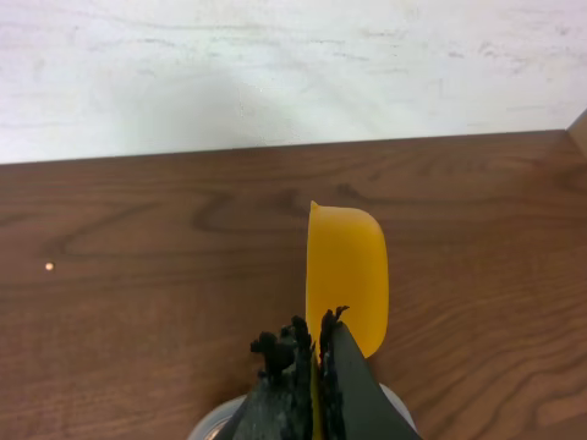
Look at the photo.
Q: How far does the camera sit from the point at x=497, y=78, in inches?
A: Around 18.5 inches.
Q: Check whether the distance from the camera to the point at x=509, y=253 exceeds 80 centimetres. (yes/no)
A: No.
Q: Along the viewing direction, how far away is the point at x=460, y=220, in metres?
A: 0.472 metres, roughly.
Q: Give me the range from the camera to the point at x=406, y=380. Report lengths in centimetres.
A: I'd estimate 36.2 centimetres.
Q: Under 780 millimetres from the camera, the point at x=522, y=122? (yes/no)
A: Yes.
